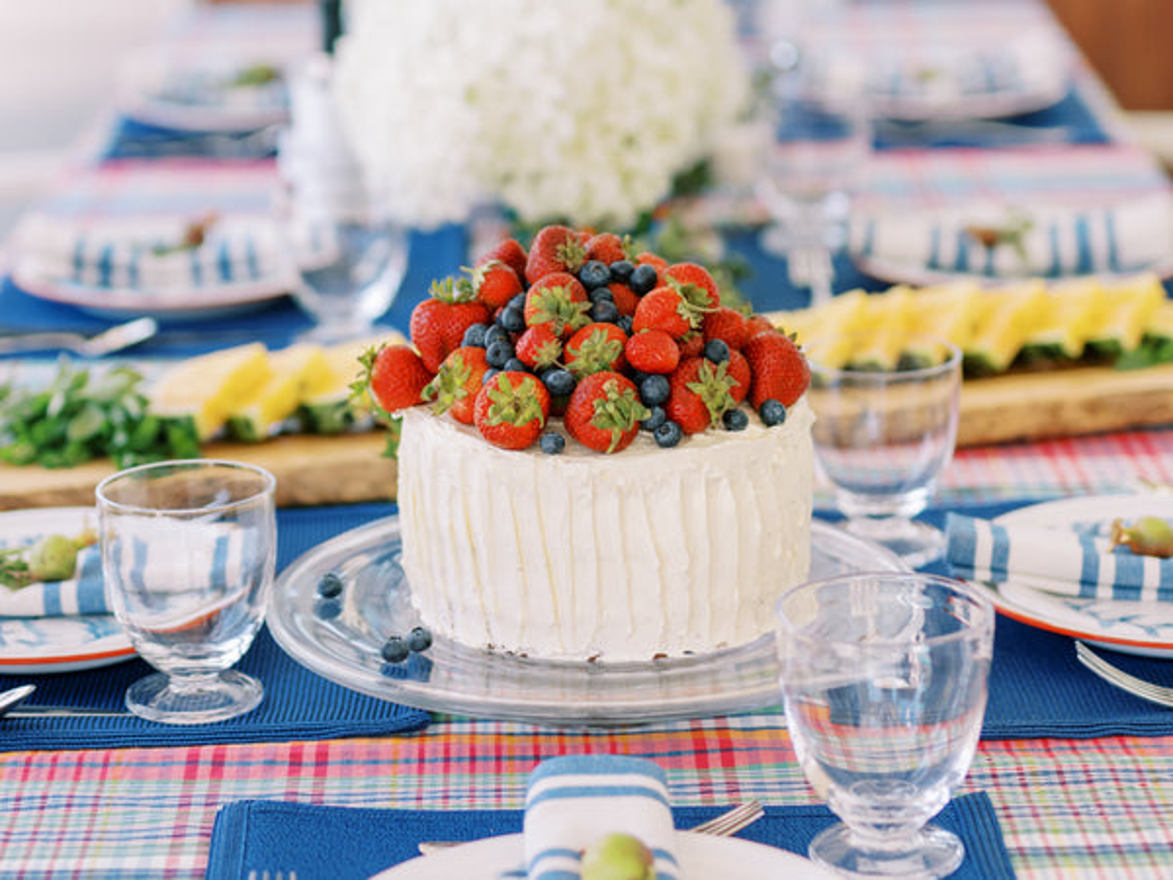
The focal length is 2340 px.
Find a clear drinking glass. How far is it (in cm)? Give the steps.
Position in the image: (884, 710)
Edge pixels: (880, 573), (888, 875)
Size in pixels = √((888 − 880)² + (875 − 573)²) = 302 px
Actual size ≈ 13.0 cm
Depth = focal length × actual size ÷ size in pixels = 2340 × 13.0 ÷ 302 = 100.7 cm
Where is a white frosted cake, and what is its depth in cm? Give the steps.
Position in the image: (603, 536)
Edge pixels: (403, 544), (810, 532)
Size in pixels = √((810 − 403)² + (544 − 532)²) = 407 px
Actual size ≈ 20.4 cm
Depth = focal length × actual size ÷ size in pixels = 2340 × 20.4 ÷ 407 = 117.3 cm
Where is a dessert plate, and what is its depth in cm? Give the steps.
Position in the image: (509, 675)
Edge pixels: (268, 622), (902, 570)
Size in pixels = √((902 − 268)² + (622 − 570)²) = 636 px
Actual size ≈ 31.5 cm
Depth = focal length × actual size ÷ size in pixels = 2340 × 31.5 ÷ 636 = 115.9 cm
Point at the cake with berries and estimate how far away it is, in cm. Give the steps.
Position in the image: (597, 454)
Edge pixels: (417, 309), (773, 603)
Size in pixels = √((773 − 417)² + (603 − 309)²) = 462 px
Actual size ≈ 23.1 cm
Depth = focal length × actual size ÷ size in pixels = 2340 × 23.1 ÷ 462 = 117.0 cm
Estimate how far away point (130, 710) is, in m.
1.170
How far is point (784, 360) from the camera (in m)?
1.188
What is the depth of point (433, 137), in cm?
171.0
